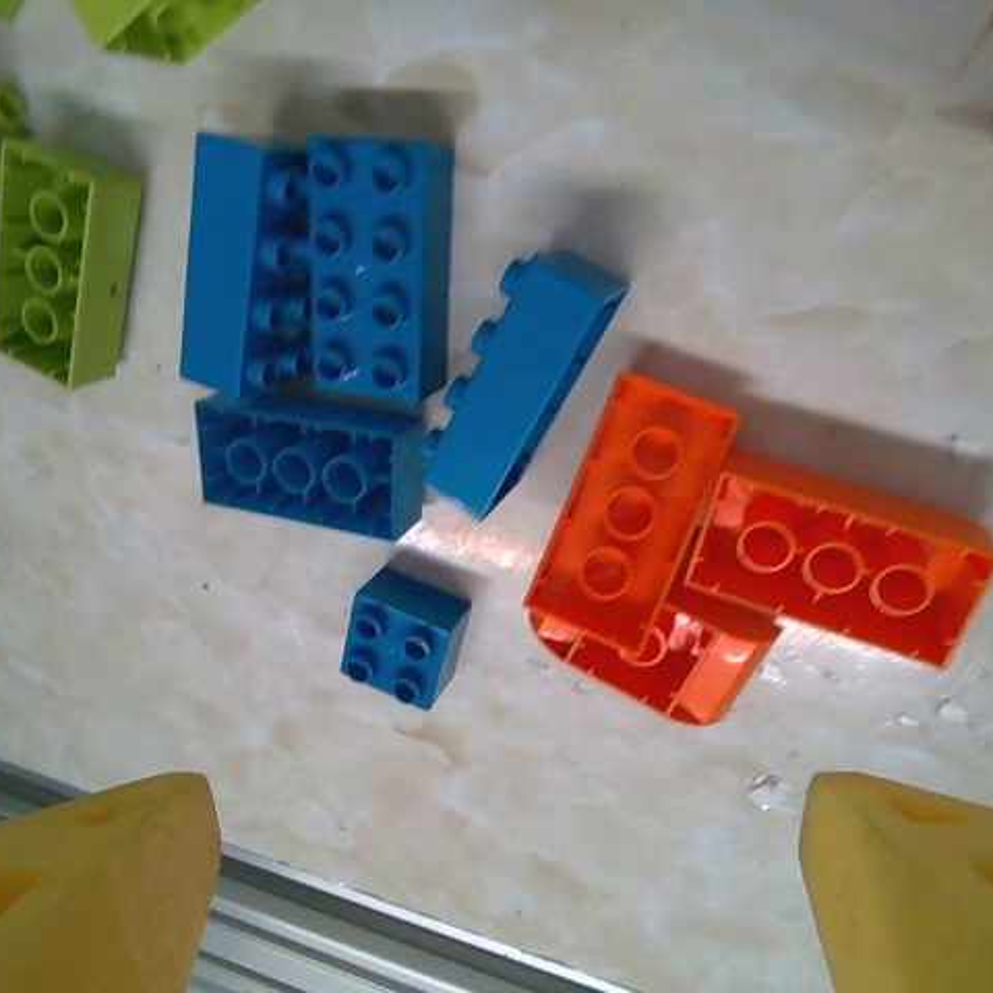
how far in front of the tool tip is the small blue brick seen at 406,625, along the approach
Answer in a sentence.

I'd say 13.4 cm.

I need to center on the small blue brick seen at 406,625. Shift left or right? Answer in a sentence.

The answer is left.

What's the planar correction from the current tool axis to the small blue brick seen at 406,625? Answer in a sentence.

Move the gripper 2.9 cm to the left and 6.5 cm down.

